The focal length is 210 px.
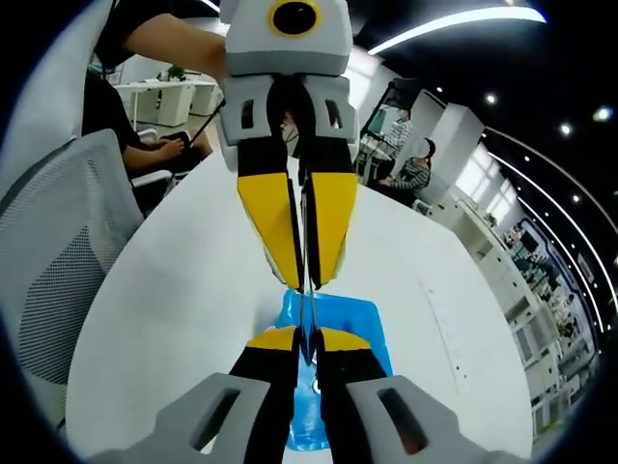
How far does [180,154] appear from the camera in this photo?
2.395 feet

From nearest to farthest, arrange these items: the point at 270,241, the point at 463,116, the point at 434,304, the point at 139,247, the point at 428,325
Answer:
the point at 270,241 < the point at 139,247 < the point at 428,325 < the point at 434,304 < the point at 463,116

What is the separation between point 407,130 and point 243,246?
7.452ft

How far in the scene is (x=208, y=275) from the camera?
0.24 m

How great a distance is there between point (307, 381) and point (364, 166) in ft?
7.78

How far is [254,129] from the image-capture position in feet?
0.29

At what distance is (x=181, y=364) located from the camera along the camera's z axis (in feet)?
0.47

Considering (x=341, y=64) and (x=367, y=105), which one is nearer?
(x=341, y=64)

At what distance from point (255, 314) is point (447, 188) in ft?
8.65

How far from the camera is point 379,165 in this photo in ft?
7.40

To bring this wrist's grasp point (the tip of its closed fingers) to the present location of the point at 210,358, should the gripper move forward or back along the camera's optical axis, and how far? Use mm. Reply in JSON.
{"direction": "forward", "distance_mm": 40}

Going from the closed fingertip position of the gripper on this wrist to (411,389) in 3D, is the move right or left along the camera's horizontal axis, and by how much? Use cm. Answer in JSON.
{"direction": "right", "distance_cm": 3.0}

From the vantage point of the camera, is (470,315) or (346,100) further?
(470,315)

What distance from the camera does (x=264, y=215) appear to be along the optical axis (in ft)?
0.26

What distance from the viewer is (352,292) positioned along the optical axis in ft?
1.06

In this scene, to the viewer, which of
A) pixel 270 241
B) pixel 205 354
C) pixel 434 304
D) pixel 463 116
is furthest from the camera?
pixel 463 116

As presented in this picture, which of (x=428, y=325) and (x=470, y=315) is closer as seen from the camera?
(x=428, y=325)

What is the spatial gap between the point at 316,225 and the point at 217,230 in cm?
26.6

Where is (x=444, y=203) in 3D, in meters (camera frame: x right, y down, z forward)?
(2.334, -0.568, 2.951)

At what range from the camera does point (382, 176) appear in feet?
7.70

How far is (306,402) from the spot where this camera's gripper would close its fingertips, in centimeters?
12.3

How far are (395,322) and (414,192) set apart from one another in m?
1.99

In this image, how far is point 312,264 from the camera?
0.277 feet

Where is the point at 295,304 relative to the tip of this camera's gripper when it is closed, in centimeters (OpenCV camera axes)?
(-2.0, 1.5, 9.3)

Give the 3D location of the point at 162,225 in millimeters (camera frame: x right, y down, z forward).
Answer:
(-227, -16, 255)

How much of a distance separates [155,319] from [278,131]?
222mm

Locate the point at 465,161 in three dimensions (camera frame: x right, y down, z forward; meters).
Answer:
(3.339, -1.591, 3.209)
